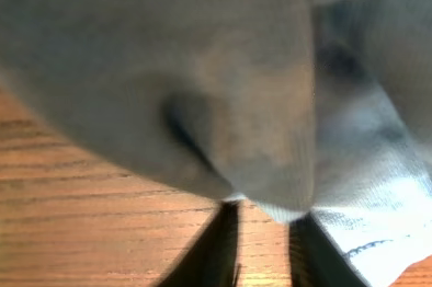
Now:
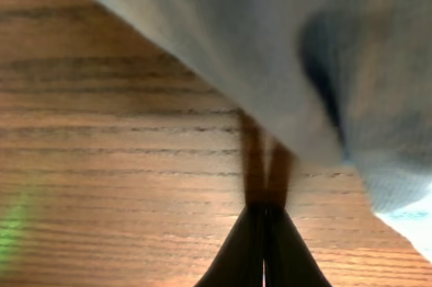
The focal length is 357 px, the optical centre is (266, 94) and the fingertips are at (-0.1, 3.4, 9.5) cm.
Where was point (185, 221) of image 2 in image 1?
[125, 259]
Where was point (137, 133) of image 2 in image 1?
[66, 182]
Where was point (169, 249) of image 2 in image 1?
[113, 286]
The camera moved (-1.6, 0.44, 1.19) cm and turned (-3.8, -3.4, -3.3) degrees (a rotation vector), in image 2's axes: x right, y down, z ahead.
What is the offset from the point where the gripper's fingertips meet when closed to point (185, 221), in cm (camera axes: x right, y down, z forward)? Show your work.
Same point in image 1: (125, 259)
Lens distortion: small
Corrected for the turn = (125, 259) rotated by (3.8, 3.4, 3.3) degrees = (144, 221)
Disparity in x = 144 - 185 = -41 px
Pixels from centre = 144 - 266 = -122 px
Depth = (focal length * move right - pixels from centre * move ahead) / disparity = (357 * (-1.6) - (-122) * 1.19) / (-41) = (-571.2 - (-145.18)) / (-41) = -426.02 / (-41) = 10.4 cm
Right of the camera = (x - centre x) * depth / focal length = (185 - 266) * 10.4 / 357 = -2.4 cm
Down from the camera = (y - centre y) * depth / focal length = (221 - 94) * 10.4 / 357 = 3.7 cm
Offset = (right, down, depth) - fingertips = (-2.4, 3.7, 10.4) - (-0.1, 3.4, 9.5) = (-2.3, 0.3, 0.9) cm
Would closing now pinch that exact spot? maybe
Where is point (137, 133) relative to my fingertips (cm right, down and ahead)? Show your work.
Same point in image 1: (66, 182)
Lens distortion: small
Corrected for the turn = (66, 182) rotated by (3.8, 3.4, 3.3) degrees = (91, 144)
Disparity in x = 91 - 137 = -46 px
Pixels from centre = 91 - 266 = -175 px
Depth = (focal length * move right - pixels from centre * move ahead) / disparity = (357 * (-1.6) - (-175) * 1.19) / (-46) = (-571.2 - (-208.25)) / (-46) = -362.95 / (-46) = 7.9 cm
Right of the camera = (x - centre x) * depth / focal length = (137 - 266) * 7.9 / 357 = -2.9 cm
Down from the camera = (y - centre y) * depth / focal length = (133 - 94) * 7.9 / 357 = 0.9 cm
Offset = (right, down, depth) - fingertips = (-2.9, 0.9, 7.9) - (-0.1, 3.4, 9.5) = (-2.8, -2.5, -1.6) cm
Would closing now pinch that exact spot? no
